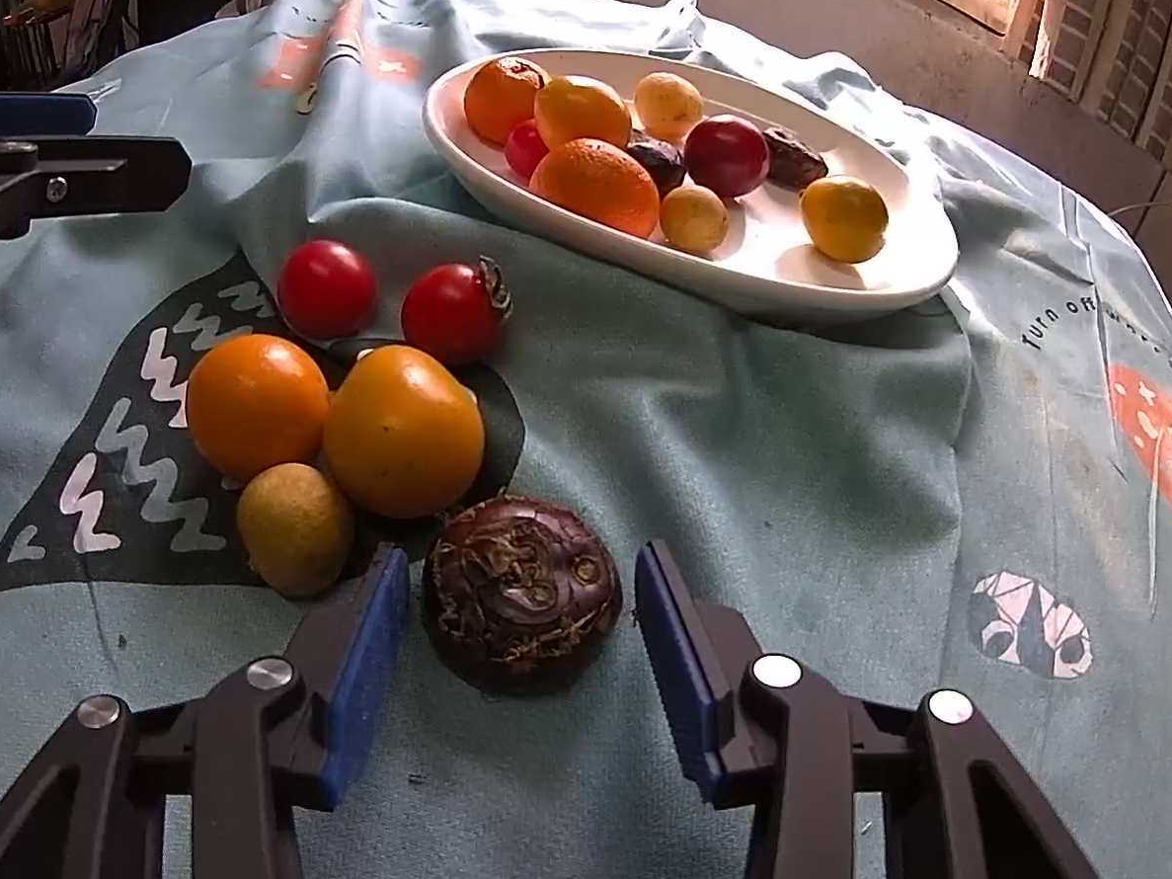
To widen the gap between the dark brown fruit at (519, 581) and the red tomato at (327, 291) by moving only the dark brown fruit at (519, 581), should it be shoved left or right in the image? right
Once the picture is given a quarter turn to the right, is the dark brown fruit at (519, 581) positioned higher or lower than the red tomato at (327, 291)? lower
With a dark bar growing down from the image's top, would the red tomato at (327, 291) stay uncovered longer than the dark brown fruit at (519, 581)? no
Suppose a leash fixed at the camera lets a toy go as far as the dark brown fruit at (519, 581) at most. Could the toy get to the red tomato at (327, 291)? no
